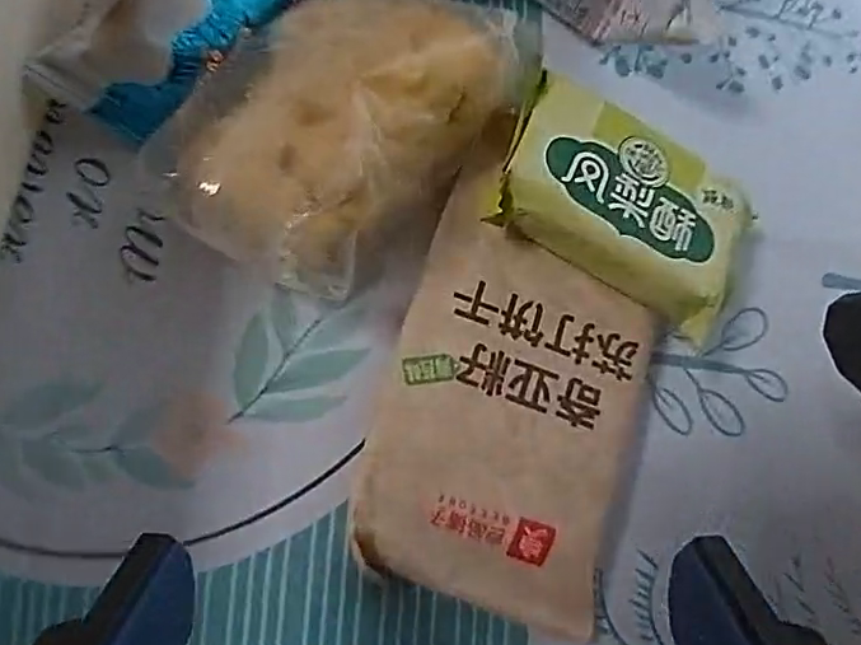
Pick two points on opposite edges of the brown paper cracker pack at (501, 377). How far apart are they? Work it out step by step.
Physical size: about 5.8 cm
Edges: (394, 350), (641, 412)
Size in the image = sqrt((641 - 394)^2 + (412 - 350)^2) = 255 px
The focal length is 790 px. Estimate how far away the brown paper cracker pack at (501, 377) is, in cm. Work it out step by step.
Depth = focal length * physical size / size in the image = 790 * 5.8 / 255 = 18.0 cm
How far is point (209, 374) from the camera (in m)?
0.177
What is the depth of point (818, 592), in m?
0.179
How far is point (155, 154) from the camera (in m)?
0.166
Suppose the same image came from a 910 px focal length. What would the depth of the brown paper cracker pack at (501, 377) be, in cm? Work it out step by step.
Depth = focal length * physical size / size in the image = 910 * 5.8 / 255 = 20.7 cm
